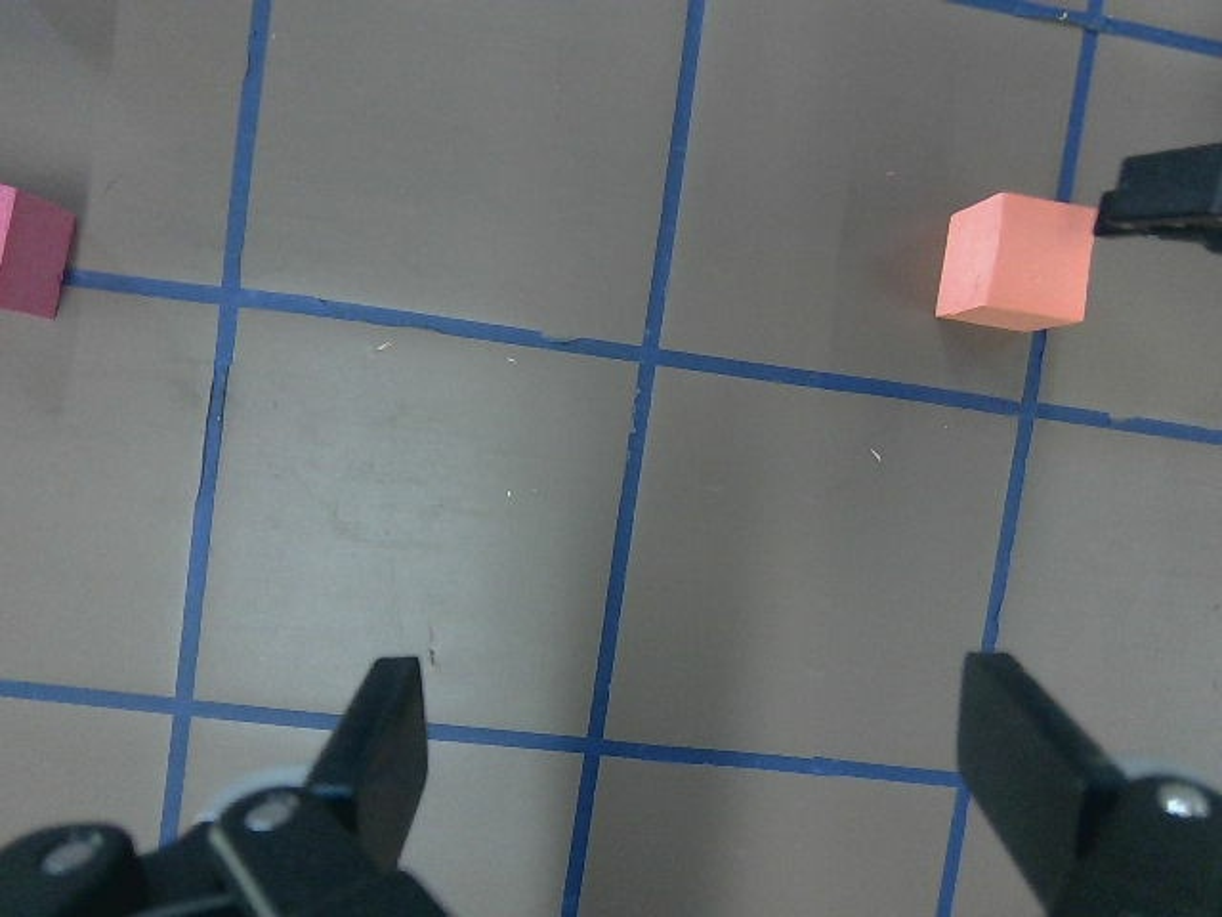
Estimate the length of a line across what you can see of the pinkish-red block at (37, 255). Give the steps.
Physical span: about 6.0 cm
Opposite edges: (37, 197), (37, 314)
Span in pixels = 314 - 197 = 117 px
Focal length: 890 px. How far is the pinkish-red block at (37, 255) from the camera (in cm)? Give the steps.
Depth = focal length * physical span / span in pixels = 890 * 6.0 / 117 = 45.6 cm
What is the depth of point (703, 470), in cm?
53.1
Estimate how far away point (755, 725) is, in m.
0.546
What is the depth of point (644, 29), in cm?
51.0
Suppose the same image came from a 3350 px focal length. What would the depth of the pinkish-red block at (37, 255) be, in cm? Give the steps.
Depth = focal length * physical span / span in pixels = 3350 * 6.0 / 117 = 171.8 cm
